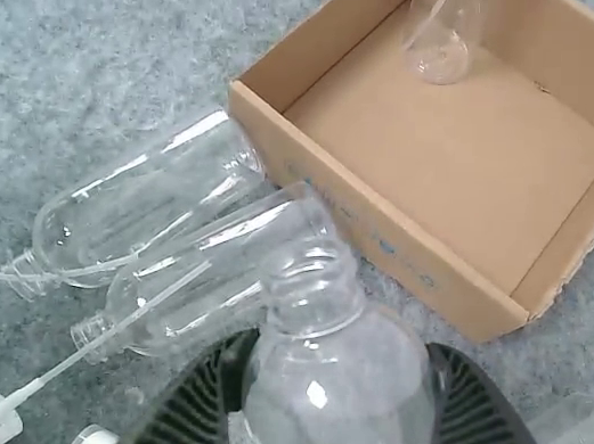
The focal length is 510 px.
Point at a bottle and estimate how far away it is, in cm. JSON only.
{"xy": [338, 381], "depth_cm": 11.7}
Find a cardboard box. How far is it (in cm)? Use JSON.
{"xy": [477, 188], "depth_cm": 27.6}
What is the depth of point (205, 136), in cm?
26.8
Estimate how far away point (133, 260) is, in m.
0.238
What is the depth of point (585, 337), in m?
0.251
